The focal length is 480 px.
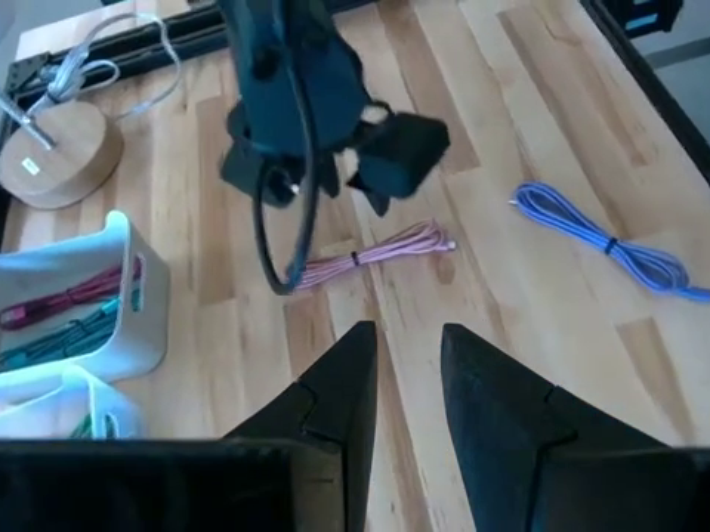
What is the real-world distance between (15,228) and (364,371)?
64.3 cm

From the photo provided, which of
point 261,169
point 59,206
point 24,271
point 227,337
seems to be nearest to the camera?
point 261,169

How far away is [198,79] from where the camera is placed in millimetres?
647

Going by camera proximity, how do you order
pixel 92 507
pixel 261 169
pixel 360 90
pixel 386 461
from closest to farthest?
pixel 92 507, pixel 360 90, pixel 261 169, pixel 386 461

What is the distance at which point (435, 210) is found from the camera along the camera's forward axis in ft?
1.54

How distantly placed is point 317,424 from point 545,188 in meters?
0.43

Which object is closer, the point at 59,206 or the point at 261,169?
the point at 261,169

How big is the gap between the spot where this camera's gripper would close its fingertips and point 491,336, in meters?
0.31

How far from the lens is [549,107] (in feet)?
1.65

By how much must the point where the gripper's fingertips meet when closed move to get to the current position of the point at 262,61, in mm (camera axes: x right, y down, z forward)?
(-56, -116, 117)

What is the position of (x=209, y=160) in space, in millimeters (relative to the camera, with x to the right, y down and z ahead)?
(-171, -124, 568)

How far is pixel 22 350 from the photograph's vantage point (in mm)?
475

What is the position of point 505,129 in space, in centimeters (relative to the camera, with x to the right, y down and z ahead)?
(15.9, -14.5, 50.2)

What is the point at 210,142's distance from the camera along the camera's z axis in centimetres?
58.2

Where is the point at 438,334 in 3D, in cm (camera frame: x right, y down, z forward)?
(7.2, 5.9, 41.0)

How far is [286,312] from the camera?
45.0cm

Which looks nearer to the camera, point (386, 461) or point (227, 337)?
point (386, 461)

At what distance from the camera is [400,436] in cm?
37.7

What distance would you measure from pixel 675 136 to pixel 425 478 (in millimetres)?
400

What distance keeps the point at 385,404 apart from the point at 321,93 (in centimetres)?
25.2

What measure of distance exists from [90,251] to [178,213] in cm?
9.8

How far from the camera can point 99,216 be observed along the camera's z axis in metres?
0.56

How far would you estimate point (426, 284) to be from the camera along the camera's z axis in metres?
0.43

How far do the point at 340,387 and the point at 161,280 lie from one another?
0.45 metres

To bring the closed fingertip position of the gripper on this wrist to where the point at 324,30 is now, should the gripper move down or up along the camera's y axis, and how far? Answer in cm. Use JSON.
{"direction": "up", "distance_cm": 13.0}

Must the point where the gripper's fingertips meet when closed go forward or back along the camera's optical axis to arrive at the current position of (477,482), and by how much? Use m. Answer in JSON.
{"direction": "back", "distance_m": 0.028}

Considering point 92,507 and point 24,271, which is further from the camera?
point 24,271
